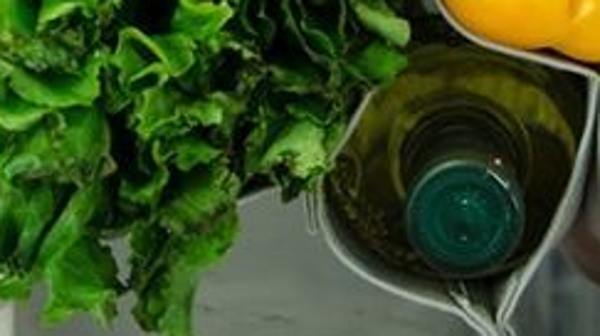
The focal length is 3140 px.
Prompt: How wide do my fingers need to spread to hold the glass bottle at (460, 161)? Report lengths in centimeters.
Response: 8.9 cm

